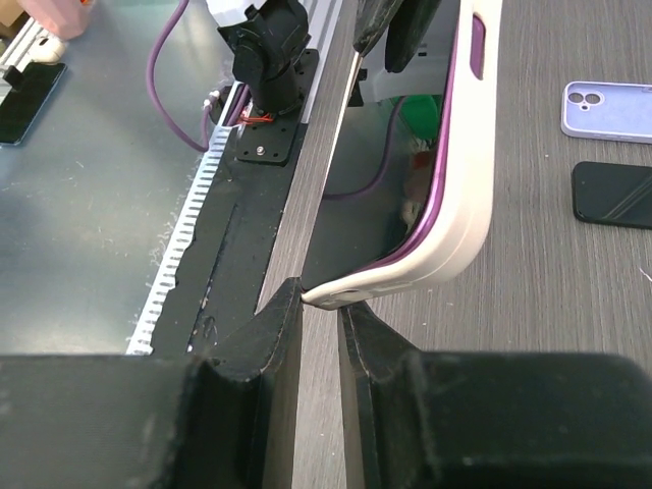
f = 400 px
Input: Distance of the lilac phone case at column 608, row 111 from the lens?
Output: 451 mm
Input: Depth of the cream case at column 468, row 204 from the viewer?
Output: 75 mm
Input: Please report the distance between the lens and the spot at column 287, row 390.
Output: 83 mm
